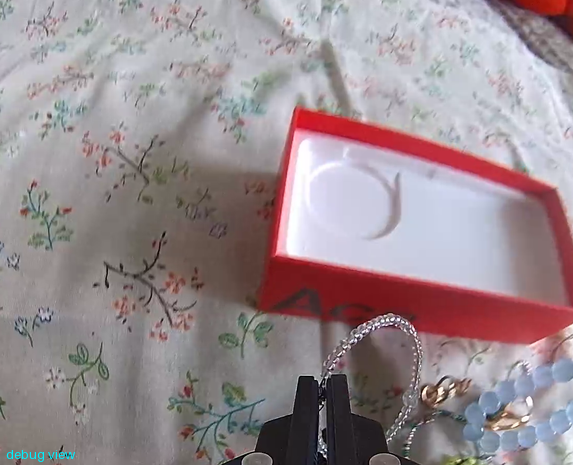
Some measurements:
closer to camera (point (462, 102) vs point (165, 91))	point (165, 91)
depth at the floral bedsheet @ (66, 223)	193 mm
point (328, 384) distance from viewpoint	108 mm
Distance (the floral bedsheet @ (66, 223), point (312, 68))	246 mm
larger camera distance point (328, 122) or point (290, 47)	point (290, 47)
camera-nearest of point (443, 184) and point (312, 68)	point (443, 184)
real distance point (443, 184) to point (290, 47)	230 mm
